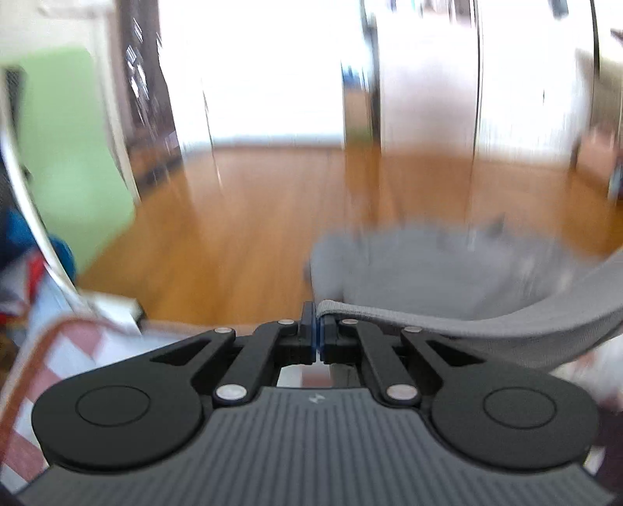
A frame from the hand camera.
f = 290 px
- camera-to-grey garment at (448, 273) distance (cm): 48
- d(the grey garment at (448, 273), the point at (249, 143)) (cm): 116
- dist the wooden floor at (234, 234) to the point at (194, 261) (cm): 12
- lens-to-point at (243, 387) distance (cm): 6
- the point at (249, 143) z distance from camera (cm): 132
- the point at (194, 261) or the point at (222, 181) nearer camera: point at (194, 261)
